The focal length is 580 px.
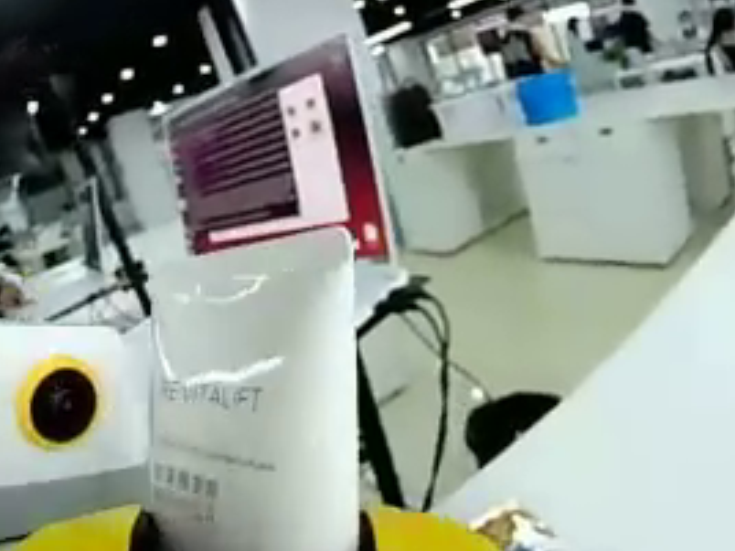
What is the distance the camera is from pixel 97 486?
15.0 centimetres

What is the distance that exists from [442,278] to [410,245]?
700 mm

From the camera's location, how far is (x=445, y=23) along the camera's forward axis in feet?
15.91

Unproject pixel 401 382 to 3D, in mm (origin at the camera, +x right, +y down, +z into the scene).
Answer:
(146, 431, 2338)

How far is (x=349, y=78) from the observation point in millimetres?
519

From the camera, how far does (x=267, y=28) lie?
4336 millimetres

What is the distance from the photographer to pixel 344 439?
90mm

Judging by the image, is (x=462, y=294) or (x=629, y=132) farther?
(x=462, y=294)

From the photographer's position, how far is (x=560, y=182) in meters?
2.80

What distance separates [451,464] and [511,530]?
4.423ft

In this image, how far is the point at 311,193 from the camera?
58.3 centimetres

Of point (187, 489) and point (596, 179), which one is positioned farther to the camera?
point (596, 179)

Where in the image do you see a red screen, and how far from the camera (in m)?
(261, 163), 0.622 m

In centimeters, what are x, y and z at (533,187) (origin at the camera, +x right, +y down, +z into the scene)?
(88.1, -44.7, 294.4)

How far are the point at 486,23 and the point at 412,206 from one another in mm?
2147

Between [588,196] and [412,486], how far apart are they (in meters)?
1.74

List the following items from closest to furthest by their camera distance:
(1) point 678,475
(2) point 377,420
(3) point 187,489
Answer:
(3) point 187,489 → (1) point 678,475 → (2) point 377,420

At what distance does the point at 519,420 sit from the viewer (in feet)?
4.64
